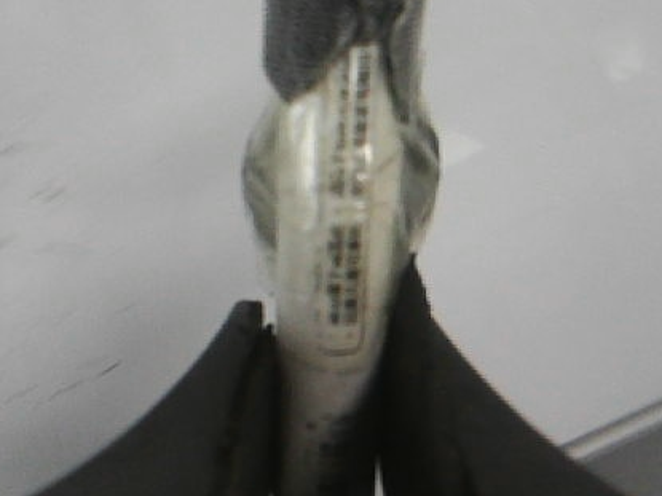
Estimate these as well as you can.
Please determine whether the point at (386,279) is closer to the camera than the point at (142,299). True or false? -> True
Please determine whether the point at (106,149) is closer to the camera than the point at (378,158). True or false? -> False
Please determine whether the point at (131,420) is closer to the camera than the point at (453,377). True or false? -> False
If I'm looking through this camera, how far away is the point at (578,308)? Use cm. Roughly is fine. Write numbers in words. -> Thirty-two centimetres
